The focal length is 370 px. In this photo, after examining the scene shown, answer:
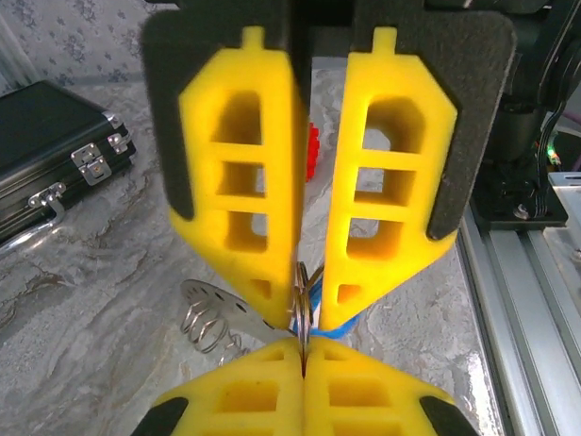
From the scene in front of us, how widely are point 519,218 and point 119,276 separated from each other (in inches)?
13.42

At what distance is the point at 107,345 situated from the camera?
0.901 feet

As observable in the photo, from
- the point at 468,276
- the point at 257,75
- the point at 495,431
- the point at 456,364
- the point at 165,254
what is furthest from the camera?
the point at 165,254

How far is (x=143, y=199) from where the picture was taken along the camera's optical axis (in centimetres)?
39.1

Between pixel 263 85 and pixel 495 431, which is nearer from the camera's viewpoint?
pixel 263 85

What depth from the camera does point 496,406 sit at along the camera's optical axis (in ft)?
0.70

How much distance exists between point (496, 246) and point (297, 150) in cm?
27.6

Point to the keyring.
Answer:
(300, 300)

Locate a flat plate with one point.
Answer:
(242, 317)

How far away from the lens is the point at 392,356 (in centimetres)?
24.2

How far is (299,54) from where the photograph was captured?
0.07m

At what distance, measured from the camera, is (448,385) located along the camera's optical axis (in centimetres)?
22.5

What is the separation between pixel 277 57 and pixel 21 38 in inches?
33.01

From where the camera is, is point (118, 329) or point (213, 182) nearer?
point (213, 182)

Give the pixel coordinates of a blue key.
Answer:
[338,332]

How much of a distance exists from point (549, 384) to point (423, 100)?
24.0 centimetres

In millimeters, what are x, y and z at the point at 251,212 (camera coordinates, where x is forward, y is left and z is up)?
(84, 9, 1)

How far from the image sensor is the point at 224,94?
0.07 meters

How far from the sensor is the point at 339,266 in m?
0.08

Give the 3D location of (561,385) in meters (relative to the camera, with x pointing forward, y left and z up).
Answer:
(0.218, -0.164, -0.101)
